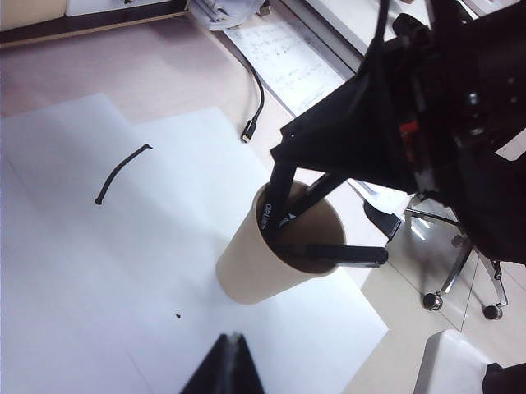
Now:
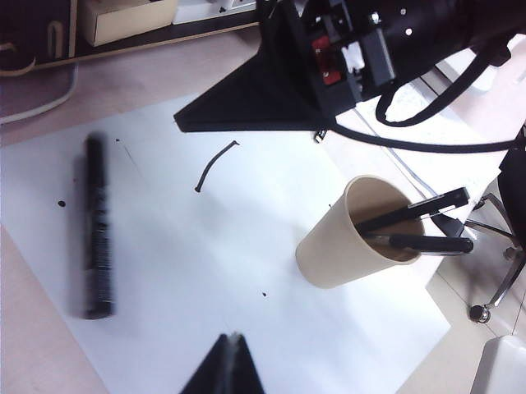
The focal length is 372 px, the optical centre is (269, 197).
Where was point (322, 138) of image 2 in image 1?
[249, 137]
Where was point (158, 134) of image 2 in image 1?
[49, 140]
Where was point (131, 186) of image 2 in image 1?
[10, 204]
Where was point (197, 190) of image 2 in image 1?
[98, 201]
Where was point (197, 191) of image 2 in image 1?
[97, 203]
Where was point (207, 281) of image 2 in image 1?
[106, 309]
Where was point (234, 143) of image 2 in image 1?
[146, 146]
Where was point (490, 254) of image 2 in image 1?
[439, 242]
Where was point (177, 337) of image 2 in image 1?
[64, 380]
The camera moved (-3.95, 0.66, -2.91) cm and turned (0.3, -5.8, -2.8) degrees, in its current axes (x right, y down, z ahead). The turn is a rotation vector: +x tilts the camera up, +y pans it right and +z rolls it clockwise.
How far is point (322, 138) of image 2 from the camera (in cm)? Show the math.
In image 1: (249, 137)
Lens distortion: small
Without the rotation = (249, 137) rotated by (-0.3, 5.8, 2.8) degrees = (290, 139)
Parallax in x = 290 - 322 = -32 px
Pixels from centre = 290 - 269 = 21 px
Depth = (focal length * move right - pixels from centre * move ahead) / parallax = (372 * (-3.95) - 21 * (-2.91)) / (-32) = (-1469.4 - (-61.11)) / (-32) = -1408.29 / (-32) = 44.0 cm
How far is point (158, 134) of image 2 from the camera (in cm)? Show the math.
In image 1: (49, 140)
Lens distortion: small
Without the rotation = (49, 140) rotated by (-0.3, 5.8, 2.8) degrees = (100, 136)
Parallax in x = 100 - 158 = -58 px
Pixels from centre = 100 - 269 = -169 px
Depth = (focal length * move right - pixels from centre * move ahead) / parallax = (372 * (-3.95) - (-169) * (-2.91)) / (-58) = (-1469.4 - 491.79) / (-58) = -1961.19 / (-58) = 33.8 cm
